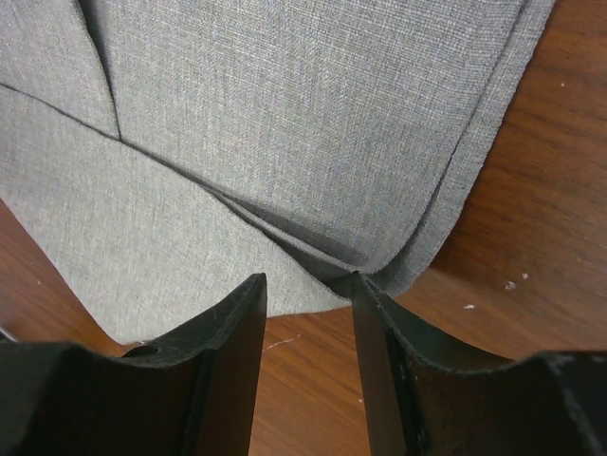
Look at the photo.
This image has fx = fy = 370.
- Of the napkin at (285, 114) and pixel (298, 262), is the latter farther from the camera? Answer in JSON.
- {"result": true}
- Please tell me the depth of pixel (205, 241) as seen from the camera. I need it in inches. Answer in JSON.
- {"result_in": 8.4}
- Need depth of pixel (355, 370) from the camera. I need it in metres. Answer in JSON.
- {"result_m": 0.207}
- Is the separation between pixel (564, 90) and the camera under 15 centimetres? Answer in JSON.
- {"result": true}
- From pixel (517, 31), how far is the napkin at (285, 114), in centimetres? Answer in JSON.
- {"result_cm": 8.6}
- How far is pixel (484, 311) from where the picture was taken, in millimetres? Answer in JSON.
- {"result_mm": 153}
